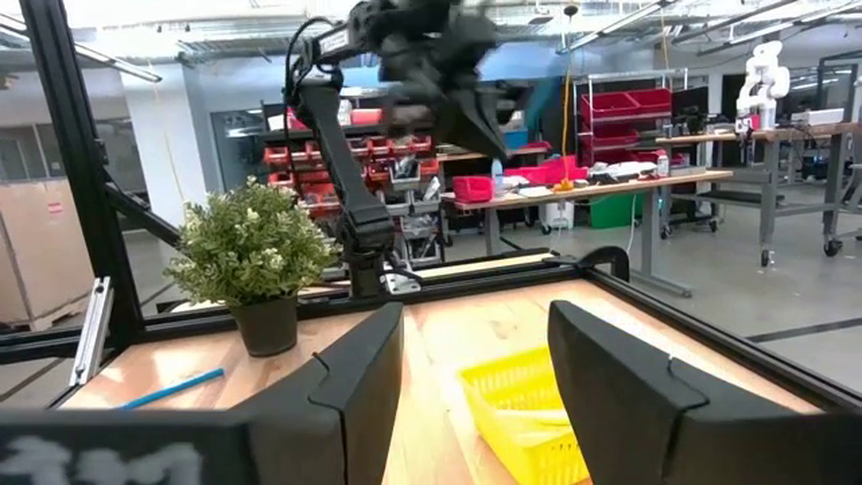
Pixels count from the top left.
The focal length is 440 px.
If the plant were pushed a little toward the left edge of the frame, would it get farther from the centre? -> yes
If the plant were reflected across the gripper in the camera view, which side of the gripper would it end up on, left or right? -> right
